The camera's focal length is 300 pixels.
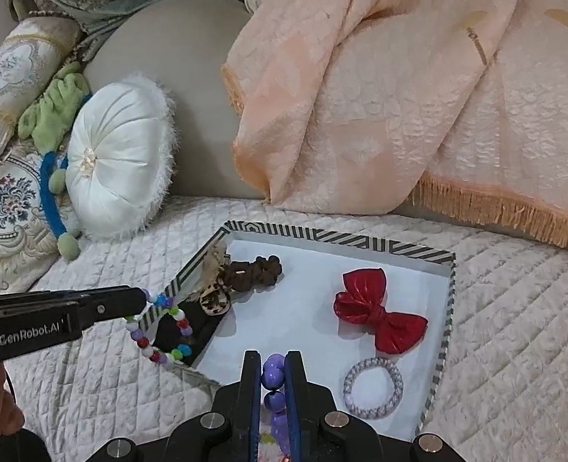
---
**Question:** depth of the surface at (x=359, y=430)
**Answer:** Looks like 2.5 inches.

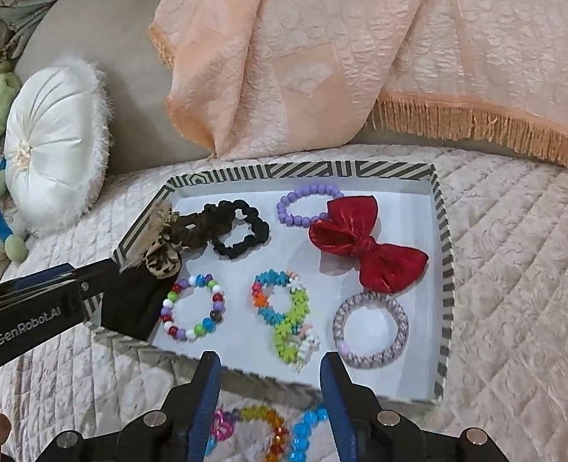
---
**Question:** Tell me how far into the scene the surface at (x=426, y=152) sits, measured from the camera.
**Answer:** I'd say 13.9 inches.

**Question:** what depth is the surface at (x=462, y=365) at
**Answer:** The camera is 6.6 inches from the surface at (x=462, y=365).

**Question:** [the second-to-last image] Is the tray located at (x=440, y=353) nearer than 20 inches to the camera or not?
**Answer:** yes

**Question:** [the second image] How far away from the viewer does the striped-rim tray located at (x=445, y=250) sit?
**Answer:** It's roughly 8.2 inches from the lens.

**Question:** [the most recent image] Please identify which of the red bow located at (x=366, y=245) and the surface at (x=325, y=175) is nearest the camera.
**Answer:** the red bow located at (x=366, y=245)

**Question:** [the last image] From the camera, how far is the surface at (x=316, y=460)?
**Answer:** 5.7 inches, roughly.

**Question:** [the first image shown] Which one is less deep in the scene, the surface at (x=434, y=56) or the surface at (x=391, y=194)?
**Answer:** Should be the surface at (x=434, y=56).

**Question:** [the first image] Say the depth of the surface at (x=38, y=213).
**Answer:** 24.0 inches.

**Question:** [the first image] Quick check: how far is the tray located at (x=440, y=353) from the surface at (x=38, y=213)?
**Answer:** The distance is about 35.0 inches.

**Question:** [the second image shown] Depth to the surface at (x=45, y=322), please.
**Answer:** Maybe 3.3 inches.

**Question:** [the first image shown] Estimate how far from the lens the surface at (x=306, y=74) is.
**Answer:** 15.6 inches or so.

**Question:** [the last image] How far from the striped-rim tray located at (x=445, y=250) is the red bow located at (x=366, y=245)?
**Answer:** That's roughly 2.5 inches.

